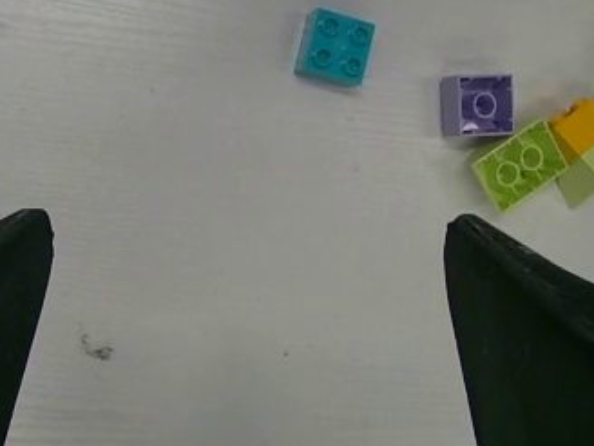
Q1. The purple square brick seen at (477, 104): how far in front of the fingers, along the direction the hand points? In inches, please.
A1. 6.7 in.

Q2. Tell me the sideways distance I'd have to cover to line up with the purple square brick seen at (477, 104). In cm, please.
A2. Right 11.3 cm.

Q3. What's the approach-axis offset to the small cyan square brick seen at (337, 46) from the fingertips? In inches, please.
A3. 7.0 in.

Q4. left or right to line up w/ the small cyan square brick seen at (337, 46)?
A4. Right.

